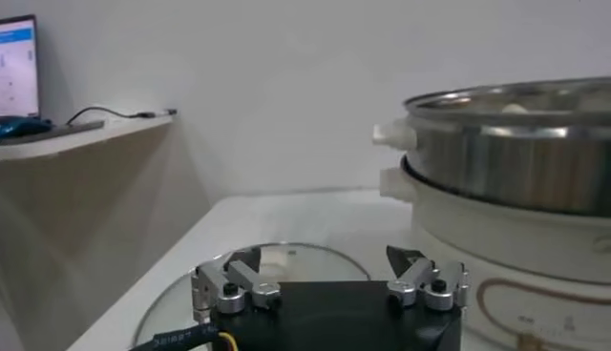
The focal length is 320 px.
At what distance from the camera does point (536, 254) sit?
241mm

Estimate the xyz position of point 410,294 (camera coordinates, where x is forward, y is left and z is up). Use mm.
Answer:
(152, -51, -55)

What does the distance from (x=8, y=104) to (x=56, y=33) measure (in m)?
0.21

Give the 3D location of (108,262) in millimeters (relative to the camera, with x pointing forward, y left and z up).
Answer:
(878, 554, -230)

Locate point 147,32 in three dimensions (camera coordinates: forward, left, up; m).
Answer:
(0.678, 0.343, 0.321)

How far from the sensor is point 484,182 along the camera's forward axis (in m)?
0.25

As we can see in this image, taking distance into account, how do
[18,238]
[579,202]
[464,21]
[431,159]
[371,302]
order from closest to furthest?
[371,302] → [579,202] → [431,159] → [464,21] → [18,238]

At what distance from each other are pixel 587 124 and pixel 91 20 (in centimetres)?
87.6

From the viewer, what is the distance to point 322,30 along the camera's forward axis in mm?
627

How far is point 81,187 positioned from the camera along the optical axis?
2.673 ft

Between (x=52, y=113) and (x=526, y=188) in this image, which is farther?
(x=52, y=113)

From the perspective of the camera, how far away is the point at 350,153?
0.69 m

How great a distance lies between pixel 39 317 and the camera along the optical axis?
3.215 ft

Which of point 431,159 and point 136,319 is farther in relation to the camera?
point 136,319

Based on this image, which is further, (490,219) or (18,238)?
(18,238)

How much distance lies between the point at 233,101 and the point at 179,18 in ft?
0.66

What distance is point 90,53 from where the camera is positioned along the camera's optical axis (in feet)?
2.33

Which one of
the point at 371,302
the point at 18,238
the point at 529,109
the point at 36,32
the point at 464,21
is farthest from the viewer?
the point at 18,238

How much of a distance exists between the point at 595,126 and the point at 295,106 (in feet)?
1.76

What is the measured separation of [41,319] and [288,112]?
1027 mm

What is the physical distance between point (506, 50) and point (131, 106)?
2.633 ft

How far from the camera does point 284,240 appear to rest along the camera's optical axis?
530mm

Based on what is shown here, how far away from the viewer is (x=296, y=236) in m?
0.54
